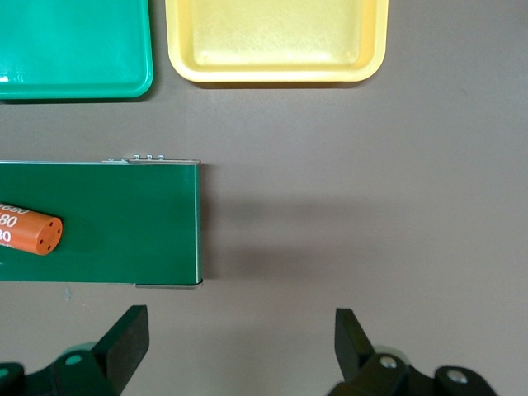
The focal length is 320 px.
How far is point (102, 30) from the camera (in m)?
0.41
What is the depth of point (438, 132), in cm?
42.9
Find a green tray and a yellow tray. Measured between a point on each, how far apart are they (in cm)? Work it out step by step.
Green tray: at (75, 50), depth ≈ 41.1 cm
Yellow tray: at (277, 42), depth ≈ 40.8 cm
Offset across the image ≈ 26.3 cm
Depth offset = 41.1 - 40.8 = 0.3 cm
Straight-line distance = √(offset across the image² + depth offset²) = √(26.3² + 0.3²) = 26.3 cm
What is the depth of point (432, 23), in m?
0.40
